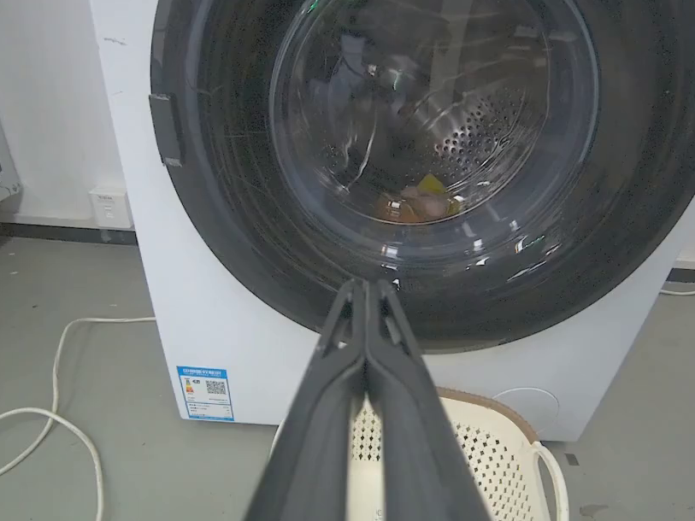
Question: What's the depth to the washing machine door at (444, 149)?
Answer: around 44.1 centimeters

Question: Give me the depth of point (22, 292).
Answer: around 94.8 centimeters

Question: How far apart, point to point, are the washing machine door at (444, 149) and point (468, 334)?
Answer: around 20.2 centimeters

